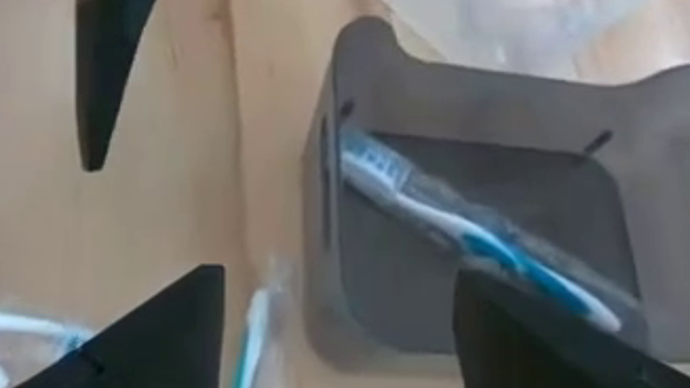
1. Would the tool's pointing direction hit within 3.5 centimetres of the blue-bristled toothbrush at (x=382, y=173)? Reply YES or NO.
NO
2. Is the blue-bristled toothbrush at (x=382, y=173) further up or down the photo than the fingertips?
up
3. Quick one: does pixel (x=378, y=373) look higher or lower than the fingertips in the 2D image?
lower
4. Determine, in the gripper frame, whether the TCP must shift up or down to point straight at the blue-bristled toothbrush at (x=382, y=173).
down
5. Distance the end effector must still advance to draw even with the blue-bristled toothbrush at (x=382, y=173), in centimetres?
20.8
